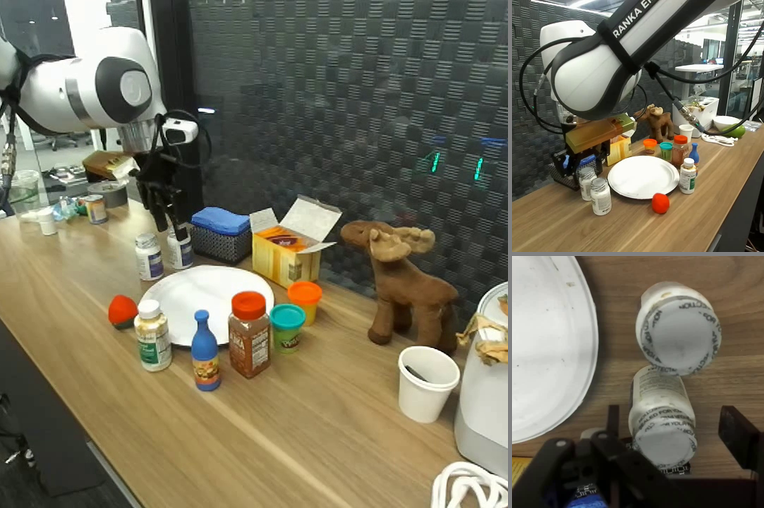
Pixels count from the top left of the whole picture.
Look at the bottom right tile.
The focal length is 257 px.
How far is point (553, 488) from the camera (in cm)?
9.0
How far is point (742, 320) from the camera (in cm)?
20.6
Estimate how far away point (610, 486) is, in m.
0.10
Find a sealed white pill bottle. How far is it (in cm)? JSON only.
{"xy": [662, 418], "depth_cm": 15.0}
